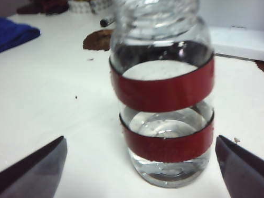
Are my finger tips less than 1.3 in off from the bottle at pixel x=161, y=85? No
